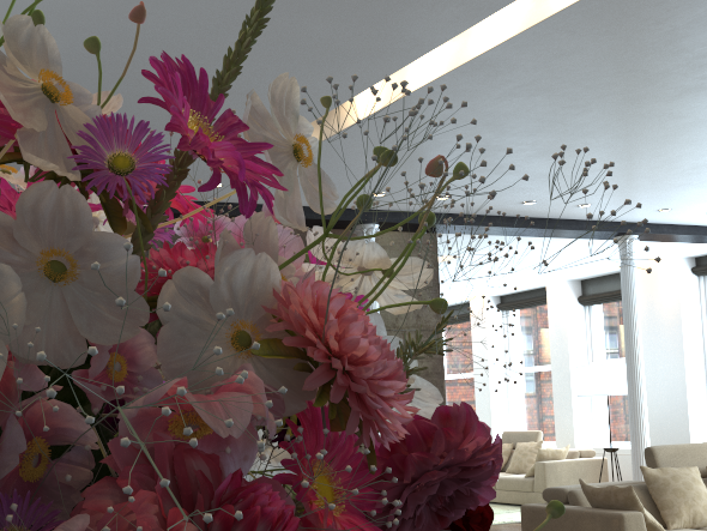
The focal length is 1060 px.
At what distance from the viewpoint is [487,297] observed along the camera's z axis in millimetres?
16663

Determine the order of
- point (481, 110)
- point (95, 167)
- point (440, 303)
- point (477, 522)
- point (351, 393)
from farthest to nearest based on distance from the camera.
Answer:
point (481, 110) → point (477, 522) → point (440, 303) → point (351, 393) → point (95, 167)

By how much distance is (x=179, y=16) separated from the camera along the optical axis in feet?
15.1

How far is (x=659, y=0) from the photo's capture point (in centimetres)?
482

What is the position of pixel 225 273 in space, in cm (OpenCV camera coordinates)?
(-5, 0, 40)

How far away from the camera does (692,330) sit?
1324 cm

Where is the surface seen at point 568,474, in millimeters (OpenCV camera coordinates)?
(2636, 2569, 13175)

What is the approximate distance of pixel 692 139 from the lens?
739cm

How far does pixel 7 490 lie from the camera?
36cm

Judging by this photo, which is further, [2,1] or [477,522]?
[2,1]

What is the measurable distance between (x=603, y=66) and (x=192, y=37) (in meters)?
2.18

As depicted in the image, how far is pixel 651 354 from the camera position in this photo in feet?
44.6

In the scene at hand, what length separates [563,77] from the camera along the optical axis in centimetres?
582

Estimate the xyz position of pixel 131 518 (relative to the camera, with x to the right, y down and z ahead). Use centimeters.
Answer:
(-7, 7, 30)

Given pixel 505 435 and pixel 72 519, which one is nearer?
pixel 72 519

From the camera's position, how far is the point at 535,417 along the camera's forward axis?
52.6 ft

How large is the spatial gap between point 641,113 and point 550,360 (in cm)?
954

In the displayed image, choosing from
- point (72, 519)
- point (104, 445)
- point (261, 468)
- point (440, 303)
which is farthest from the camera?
point (261, 468)

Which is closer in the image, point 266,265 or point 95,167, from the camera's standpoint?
point 95,167

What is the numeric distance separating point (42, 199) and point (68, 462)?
0.10m

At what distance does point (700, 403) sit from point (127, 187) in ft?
44.6

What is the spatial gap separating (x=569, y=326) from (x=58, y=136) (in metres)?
15.0

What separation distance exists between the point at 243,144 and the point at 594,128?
22.1 feet
